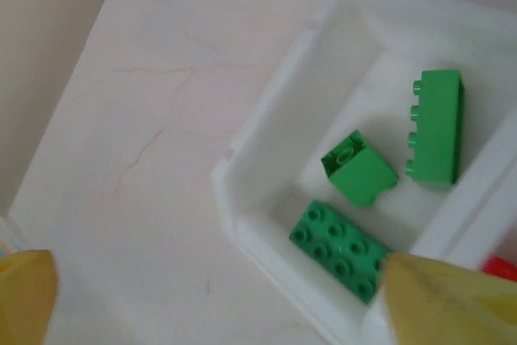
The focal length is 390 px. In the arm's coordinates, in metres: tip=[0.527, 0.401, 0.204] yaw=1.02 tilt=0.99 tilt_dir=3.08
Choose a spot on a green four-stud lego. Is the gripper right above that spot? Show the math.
Green four-stud lego: pixel (438, 112)
Spot straight below the gripper: (392, 276)
Gap right in the picture ≈ 0.043 m
Gap up in the picture ≈ 0.084 m
Picture right, in the arm's axes = (cos(yaw), sin(yaw)) = (cos(1.02), sin(1.02)) = (0.523, 0.852)
Picture up, in the arm's axes = (-sin(yaw), cos(yaw)) = (-0.852, 0.523)
Move = gap right × picture right + gap up × picture up = 0.043 × (0.523, 0.852) + 0.084 × (-0.852, 0.523) = (-0.049, 0.081) m
Target = tip + move = (0.527, 0.401) + (-0.049, 0.081) = (0.478, 0.482) m
Distance to move = √((-0.049)² + 0.081²) = 0.095 m
Lined up (within 0.02 m)? 0.095 ≥ 0.02, so no
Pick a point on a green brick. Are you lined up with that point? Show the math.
Green brick: pixel (352, 257)
Spot straight below the gripper: (392, 276)
Gap right in the picture ≈ -0.016 m
Gap up in the picture ≈ 0.010 m
Picture right, in the arm's axes = (cos(yaw), sin(yaw)) = (cos(1.02), sin(1.02)) = (0.523, 0.852)
Picture up, in the arm's axes = (-sin(yaw), cos(yaw)) = (-0.852, 0.523)
Move = gap right × picture right + gap up × picture up = -0.016 × (0.523, 0.852) + 0.010 × (-0.852, 0.523) = (-0.017, -0.008) m
Target = tip + move = (0.527, 0.401) + (-0.017, -0.008) = (0.510, 0.393) m
Distance to move = √((-0.017)² + (-0.008)²) = 0.019 m
Lined up (within 0.02 m)? 0.019 < 0.02, so yes
